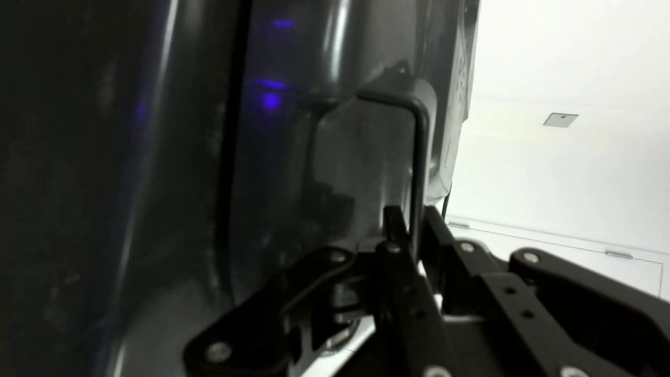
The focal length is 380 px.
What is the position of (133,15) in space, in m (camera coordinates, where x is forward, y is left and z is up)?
(0.098, 0.052, 0.045)

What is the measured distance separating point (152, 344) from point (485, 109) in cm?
224.0

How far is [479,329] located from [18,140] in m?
0.128

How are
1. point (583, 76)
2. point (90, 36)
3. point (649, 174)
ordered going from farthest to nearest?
point (649, 174)
point (583, 76)
point (90, 36)

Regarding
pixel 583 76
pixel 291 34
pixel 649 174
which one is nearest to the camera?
pixel 291 34

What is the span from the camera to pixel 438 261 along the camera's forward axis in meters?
0.140

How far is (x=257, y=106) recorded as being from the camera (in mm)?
128

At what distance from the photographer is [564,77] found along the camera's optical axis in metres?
1.642

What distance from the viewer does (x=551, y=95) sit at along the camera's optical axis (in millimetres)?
1810

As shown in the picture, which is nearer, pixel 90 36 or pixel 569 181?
pixel 90 36

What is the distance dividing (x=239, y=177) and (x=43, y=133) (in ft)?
0.180

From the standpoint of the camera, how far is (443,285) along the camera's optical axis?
136 millimetres

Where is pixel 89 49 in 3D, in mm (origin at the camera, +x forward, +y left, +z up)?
(100, 65, 37)

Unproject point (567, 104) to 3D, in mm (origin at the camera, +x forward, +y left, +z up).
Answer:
(1870, -1113, 417)

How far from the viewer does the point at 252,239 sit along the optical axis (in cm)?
13.7

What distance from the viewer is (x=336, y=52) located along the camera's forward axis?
5.04 inches

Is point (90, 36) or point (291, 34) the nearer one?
point (90, 36)

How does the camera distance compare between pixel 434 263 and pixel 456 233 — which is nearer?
pixel 434 263

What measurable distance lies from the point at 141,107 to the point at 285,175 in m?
0.049

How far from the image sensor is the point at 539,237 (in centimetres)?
230.6

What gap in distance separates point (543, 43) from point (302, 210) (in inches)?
63.49

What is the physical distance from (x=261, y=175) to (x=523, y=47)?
164.9 cm

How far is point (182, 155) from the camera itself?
0.116 meters
